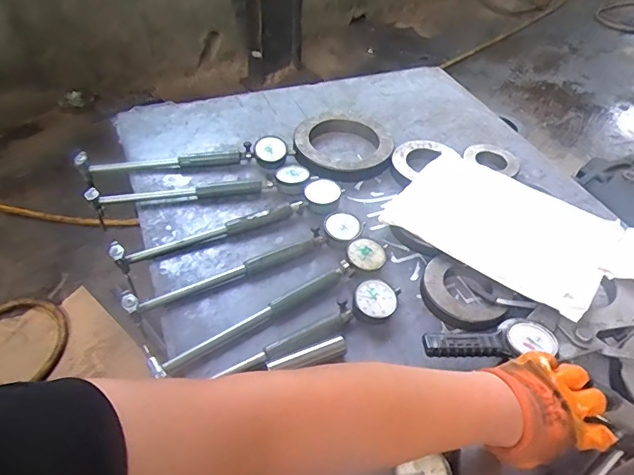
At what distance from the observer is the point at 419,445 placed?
0.344 meters

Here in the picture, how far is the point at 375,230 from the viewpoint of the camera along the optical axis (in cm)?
72.5

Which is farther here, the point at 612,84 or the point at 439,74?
the point at 612,84

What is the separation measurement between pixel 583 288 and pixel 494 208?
17.8 cm

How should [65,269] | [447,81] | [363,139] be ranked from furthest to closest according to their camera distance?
[65,269] > [447,81] > [363,139]

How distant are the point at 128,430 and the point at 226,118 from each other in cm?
75.6

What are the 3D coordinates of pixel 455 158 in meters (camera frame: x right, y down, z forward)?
(0.235, -0.134, 0.809)

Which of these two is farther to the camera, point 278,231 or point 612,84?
point 612,84

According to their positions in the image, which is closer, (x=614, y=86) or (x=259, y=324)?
(x=259, y=324)

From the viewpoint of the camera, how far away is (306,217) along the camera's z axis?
2.355 ft

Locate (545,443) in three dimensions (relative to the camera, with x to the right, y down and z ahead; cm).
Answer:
(20.6, 18.5, 42.8)

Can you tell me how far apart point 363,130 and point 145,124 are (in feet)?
1.306

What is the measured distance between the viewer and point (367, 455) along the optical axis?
31.9cm

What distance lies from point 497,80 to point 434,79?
1.116m

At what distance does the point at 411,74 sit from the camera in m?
1.079

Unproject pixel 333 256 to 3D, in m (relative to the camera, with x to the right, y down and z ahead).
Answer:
(0.024, 0.027, 0.681)

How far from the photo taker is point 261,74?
2.028m

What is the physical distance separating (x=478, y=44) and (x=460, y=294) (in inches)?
75.18

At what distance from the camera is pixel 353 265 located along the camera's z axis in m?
0.647

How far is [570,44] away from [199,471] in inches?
102.61

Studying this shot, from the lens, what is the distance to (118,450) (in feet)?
0.889

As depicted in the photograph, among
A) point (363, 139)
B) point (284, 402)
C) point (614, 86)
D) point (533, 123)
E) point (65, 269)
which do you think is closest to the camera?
point (284, 402)

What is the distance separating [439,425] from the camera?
0.351m
